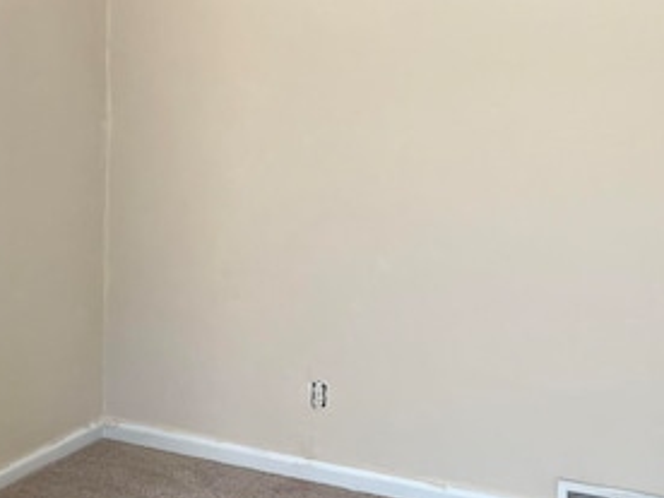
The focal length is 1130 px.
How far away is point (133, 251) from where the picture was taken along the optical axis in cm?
409

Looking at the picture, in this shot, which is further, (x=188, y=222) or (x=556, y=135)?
(x=188, y=222)

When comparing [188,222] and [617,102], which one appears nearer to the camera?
[617,102]

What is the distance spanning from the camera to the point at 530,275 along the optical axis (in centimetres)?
346

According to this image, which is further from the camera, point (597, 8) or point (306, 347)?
point (306, 347)

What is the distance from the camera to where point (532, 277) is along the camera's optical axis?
346 cm

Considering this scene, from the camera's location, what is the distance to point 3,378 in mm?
3725

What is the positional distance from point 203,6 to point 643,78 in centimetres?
150

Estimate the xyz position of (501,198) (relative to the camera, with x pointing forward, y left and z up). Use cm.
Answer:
(346, -52, 16)

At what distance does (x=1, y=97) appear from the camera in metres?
3.54

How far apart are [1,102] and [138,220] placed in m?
0.72

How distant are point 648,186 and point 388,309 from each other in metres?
0.93

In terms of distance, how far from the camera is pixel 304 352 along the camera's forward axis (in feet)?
12.7

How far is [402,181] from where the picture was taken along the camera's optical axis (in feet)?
11.8

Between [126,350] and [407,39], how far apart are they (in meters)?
1.56

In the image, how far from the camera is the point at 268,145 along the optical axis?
3790 mm

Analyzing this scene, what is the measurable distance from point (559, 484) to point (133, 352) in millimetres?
1582

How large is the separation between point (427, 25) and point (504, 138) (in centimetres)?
43

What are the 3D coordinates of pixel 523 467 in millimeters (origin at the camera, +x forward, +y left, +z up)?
(3596, -599, -679)

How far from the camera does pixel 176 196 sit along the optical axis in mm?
3982

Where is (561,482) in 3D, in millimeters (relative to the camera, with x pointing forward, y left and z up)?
(3539, -707, -713)
